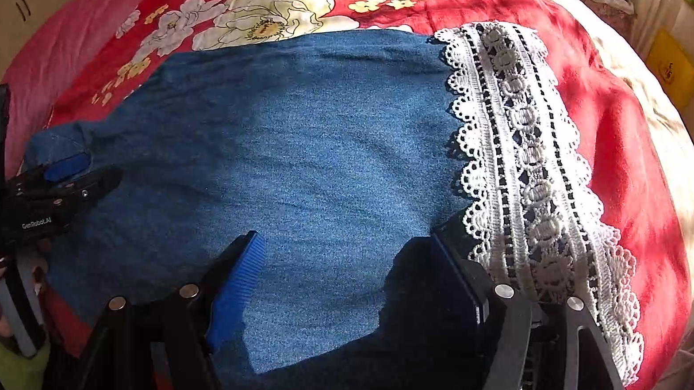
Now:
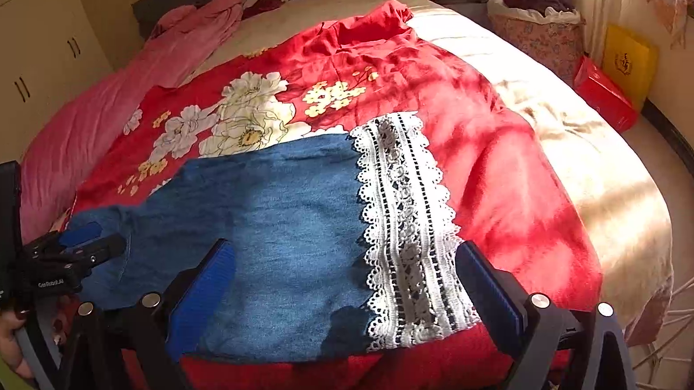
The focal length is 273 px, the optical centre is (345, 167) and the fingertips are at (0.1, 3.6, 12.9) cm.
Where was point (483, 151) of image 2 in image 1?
[606, 114]
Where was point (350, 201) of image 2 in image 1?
[438, 151]
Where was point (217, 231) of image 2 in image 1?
[197, 162]
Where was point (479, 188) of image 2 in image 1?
[621, 168]
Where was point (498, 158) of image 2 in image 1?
[627, 130]
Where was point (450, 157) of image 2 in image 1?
[572, 110]
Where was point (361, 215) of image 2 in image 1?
[458, 180]
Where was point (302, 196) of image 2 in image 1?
[350, 122]
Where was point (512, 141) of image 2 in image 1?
[630, 112]
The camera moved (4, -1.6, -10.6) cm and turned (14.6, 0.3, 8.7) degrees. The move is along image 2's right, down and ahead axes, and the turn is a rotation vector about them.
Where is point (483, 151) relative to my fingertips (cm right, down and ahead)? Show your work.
In image 1: (606, 114)
Lens distortion: too large to triangulate
Estimated depth ≈ 22.9 cm
Right of the camera ≈ 12.8 cm
Down from the camera ≈ -1.5 cm
From the fingertips = (right, down, depth) - fingertips = (12.8, -1.5, 22.9) - (0.1, 3.6, 12.9) = (12.7, -5.1, 10.0) cm
Is that point where the fingertips would close? no
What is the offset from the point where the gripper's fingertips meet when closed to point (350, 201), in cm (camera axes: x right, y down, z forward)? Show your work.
In image 1: (438, 151)
Lens distortion: small
Corrected for the turn = (438, 151) rotated by (-14.6, -0.3, -8.7) degrees = (439, 207)
Parallax in x = 439 - 350 = 89 px
Pixels from centre = 439 - 345 = 94 px
Depth = (focal length × move right - pixels from centre × move ahead) / parallax = (273 × 4 - 94 × (-10.6)) / 89 = (1092 - (-996.4)) / 89 = 2088.4 / 89 = 23.5 cm
Right of the camera = (x - centre x) × depth / focal length = (350 - 345) × 23.5 / 273 = 0.4 cm
Down from the camera = (y - centre y) × depth / focal length = (201 - 167) × 23.5 / 273 = 2.9 cm
From the fingertips = (right, down, depth) - fingertips = (0.4, 2.9, 23.5) - (0.1, 3.6, 12.9) = (0.3, -0.7, 10.6) cm
Is that point where the fingertips would close? no
